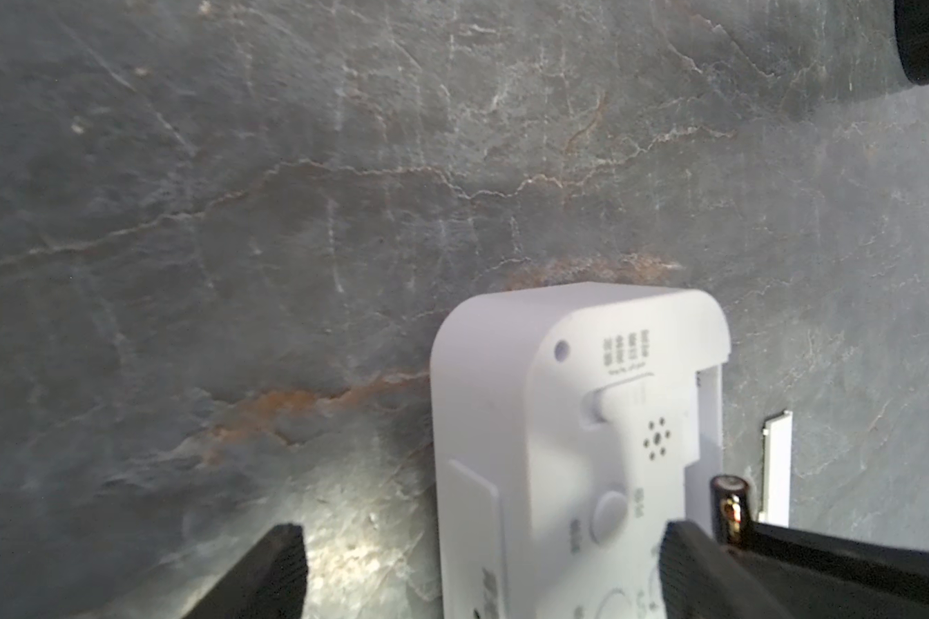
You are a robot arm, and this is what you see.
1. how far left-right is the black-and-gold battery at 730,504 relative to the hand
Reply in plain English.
Roughly 6.1 cm right for the black-and-gold battery at 730,504.
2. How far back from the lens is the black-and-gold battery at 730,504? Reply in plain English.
Estimated at 11.0 cm.
